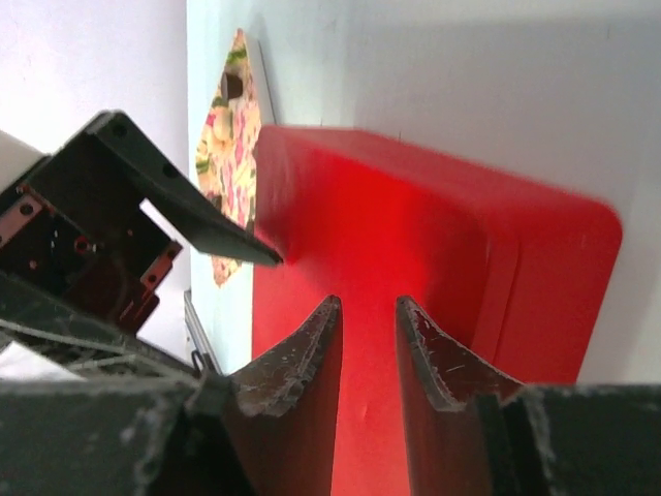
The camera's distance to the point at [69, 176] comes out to 24.4 cm.
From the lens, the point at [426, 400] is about 7.2 cm away.
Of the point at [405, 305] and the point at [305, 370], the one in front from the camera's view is the point at [305, 370].
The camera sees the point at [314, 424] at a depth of 9.2 cm.
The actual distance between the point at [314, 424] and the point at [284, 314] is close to 17.6 cm.
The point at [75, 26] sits 73.8 cm from the camera.
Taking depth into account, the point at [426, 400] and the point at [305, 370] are 2.5 cm apart.
